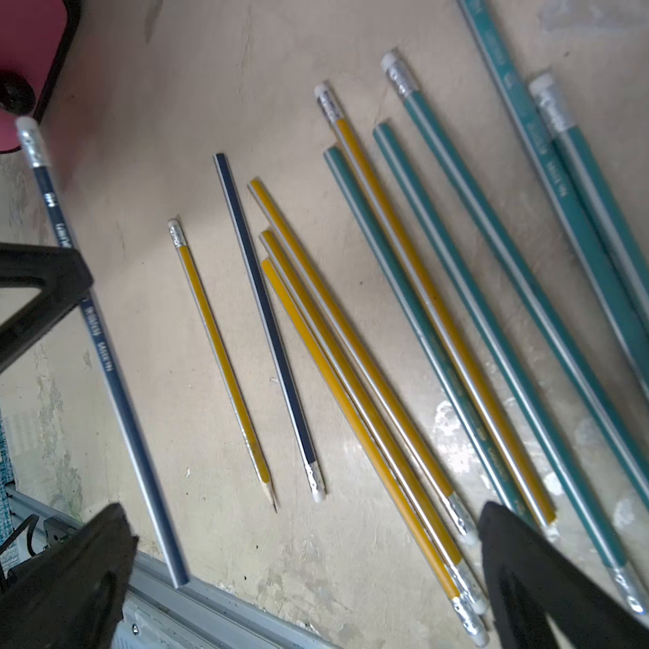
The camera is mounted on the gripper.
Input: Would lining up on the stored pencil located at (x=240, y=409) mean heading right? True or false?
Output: false
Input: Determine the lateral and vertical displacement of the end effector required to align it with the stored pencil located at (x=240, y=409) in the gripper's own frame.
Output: Move 0.041 meters left and 0.058 meters down.
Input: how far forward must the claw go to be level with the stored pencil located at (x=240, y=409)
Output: Around 0.116 meters to go.
